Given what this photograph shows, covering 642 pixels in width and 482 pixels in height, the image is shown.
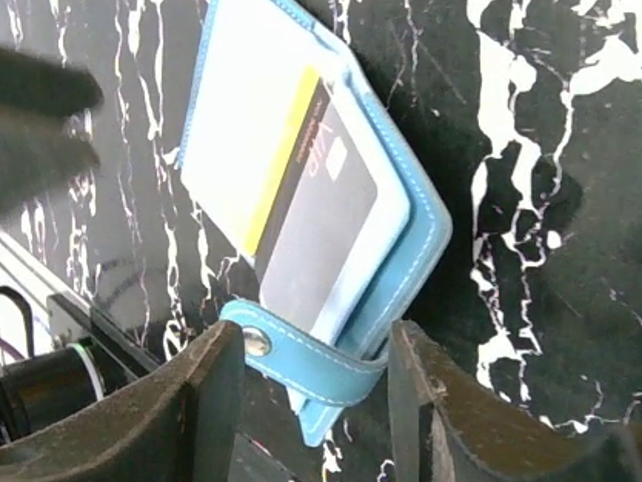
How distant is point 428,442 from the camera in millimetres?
87

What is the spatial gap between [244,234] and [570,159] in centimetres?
14.1

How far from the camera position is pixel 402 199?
171mm

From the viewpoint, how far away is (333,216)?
0.669 feet

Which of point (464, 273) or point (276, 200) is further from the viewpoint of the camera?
point (276, 200)

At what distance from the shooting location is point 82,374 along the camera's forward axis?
44.7 centimetres

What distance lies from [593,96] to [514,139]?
25 mm

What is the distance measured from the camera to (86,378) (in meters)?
0.448

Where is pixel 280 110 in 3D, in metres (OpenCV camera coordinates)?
(-0.014, -0.045, 0.233)

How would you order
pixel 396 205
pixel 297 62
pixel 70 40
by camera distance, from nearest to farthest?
1. pixel 396 205
2. pixel 297 62
3. pixel 70 40

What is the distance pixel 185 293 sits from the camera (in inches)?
13.81

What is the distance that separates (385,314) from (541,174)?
0.056m

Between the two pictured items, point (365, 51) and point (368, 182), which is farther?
point (365, 51)

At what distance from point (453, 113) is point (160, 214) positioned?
0.205m

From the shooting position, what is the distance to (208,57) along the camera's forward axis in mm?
269

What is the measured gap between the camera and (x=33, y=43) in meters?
0.453

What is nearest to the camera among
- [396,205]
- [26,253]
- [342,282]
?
[396,205]

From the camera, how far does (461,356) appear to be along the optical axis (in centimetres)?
20.6

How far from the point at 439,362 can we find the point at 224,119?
0.177 metres

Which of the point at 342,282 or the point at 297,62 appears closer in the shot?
the point at 342,282

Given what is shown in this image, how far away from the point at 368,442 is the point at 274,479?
0.284 feet

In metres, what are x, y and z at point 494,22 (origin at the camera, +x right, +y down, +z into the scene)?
(0.045, -0.057, 0.173)

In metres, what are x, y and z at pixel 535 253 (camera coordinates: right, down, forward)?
(0.057, 0.003, 0.177)
